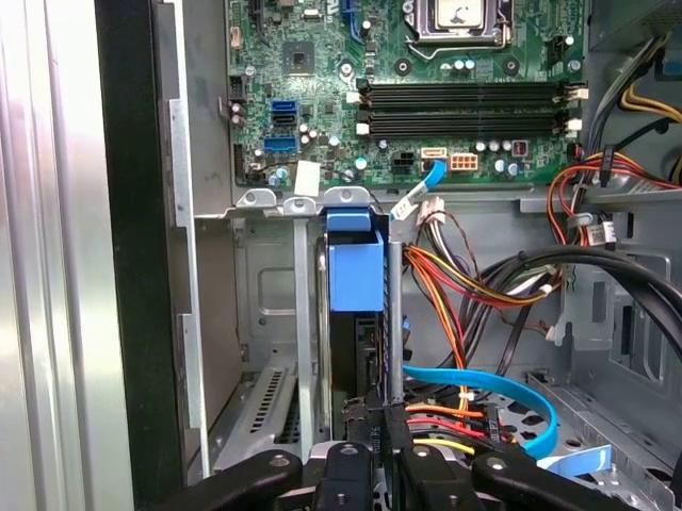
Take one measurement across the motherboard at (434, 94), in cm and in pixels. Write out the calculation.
True span ≈ 24.0 cm
Opposite edges: (228, 94), (585, 94)
Span in pixels = 585 - 228 = 357 px
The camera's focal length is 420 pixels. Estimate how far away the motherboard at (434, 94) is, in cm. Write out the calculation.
Depth = focal length × true span / span in pixels = 420 × 24.0 / 357 = 28.2 cm
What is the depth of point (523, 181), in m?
0.305
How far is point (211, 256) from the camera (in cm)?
26.0
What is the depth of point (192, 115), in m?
0.230
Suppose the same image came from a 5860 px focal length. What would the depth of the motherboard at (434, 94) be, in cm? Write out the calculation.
Depth = focal length × true span / span in pixels = 5860 × 24.0 / 357 = 393.9 cm
